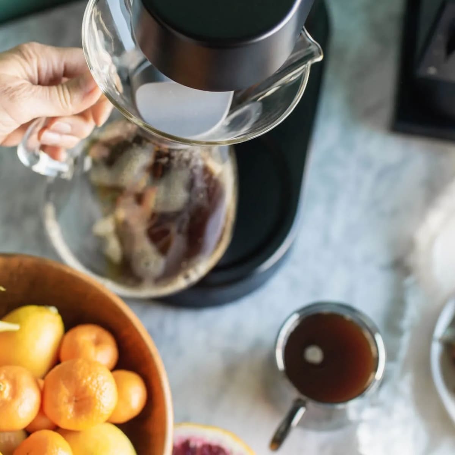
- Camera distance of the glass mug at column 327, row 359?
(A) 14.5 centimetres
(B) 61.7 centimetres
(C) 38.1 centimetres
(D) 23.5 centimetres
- (B)
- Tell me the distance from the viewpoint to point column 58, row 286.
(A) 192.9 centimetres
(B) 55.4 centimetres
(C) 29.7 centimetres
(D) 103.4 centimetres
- (B)
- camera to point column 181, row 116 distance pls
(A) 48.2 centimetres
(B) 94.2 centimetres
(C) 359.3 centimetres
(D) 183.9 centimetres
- (A)
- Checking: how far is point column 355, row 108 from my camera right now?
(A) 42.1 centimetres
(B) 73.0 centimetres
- (B)
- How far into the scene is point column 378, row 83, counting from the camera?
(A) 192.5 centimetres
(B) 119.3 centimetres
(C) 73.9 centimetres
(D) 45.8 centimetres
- (C)
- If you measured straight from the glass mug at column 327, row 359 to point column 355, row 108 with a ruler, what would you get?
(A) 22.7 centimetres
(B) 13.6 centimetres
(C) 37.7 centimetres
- (A)
